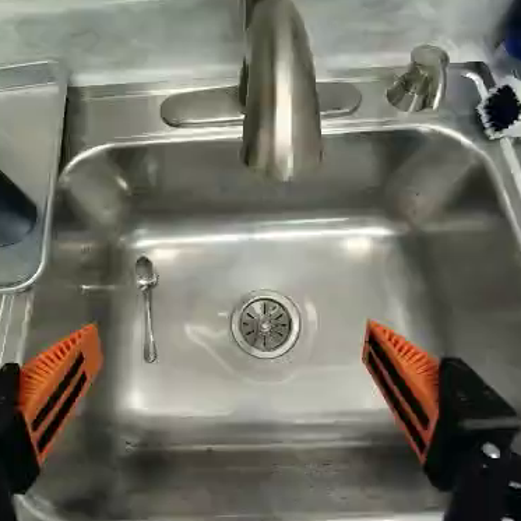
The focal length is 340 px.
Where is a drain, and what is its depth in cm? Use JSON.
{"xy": [267, 326], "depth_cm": 54.2}
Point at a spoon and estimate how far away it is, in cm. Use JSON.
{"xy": [148, 313], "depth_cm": 55.7}
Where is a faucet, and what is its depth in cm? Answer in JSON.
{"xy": [284, 108], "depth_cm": 19.4}
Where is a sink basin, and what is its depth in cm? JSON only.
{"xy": [327, 405], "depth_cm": 48.9}
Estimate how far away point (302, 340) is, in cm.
53.0
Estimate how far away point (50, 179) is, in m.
0.41
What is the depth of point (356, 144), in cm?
44.5
